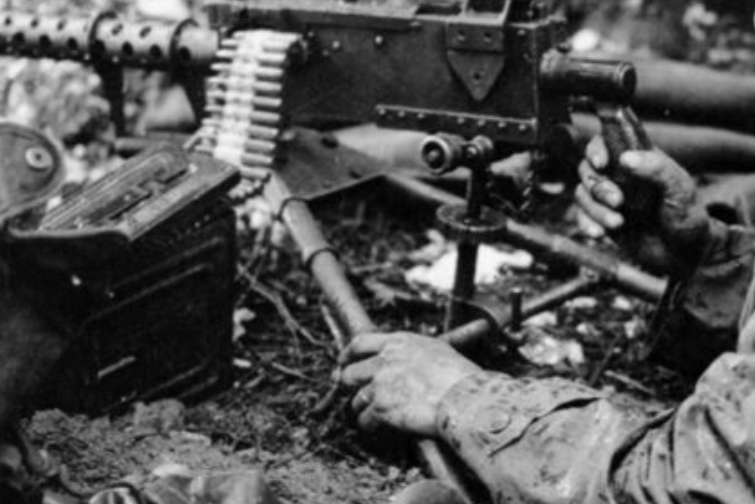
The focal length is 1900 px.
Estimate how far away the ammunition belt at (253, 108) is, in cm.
418.8
